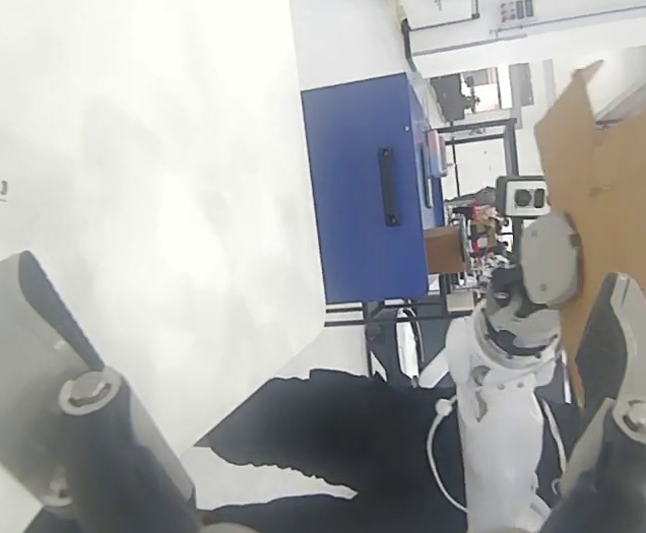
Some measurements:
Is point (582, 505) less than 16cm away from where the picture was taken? Yes
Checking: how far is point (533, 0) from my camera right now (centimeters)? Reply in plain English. Looking through the camera, point (533, 0) is about 522.0cm away.
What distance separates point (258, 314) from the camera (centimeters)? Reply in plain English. The z-distance from the camera to point (258, 314) is 55.6cm.
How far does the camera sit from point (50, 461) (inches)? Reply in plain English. The distance between the lens and point (50, 461) is 3.1in.
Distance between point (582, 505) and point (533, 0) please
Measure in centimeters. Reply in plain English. A string stretched from point (582, 505) to point (533, 0) would measure 645.4cm.
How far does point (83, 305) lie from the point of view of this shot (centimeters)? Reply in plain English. Relative to the camera, point (83, 305) sits at a depth of 32.0cm.
